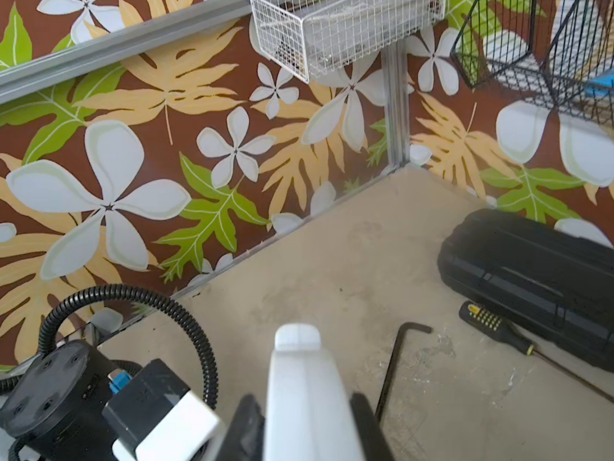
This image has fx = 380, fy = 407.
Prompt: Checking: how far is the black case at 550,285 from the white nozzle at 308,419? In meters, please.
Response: 0.517 m

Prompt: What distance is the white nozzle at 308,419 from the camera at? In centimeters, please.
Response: That's 7.9 cm.

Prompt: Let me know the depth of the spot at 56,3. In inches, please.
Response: About 17.8 in.

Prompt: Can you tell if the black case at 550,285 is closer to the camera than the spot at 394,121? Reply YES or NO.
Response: YES

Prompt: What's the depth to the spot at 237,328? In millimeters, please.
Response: I'd say 632 mm.

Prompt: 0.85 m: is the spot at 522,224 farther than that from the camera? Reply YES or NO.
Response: NO

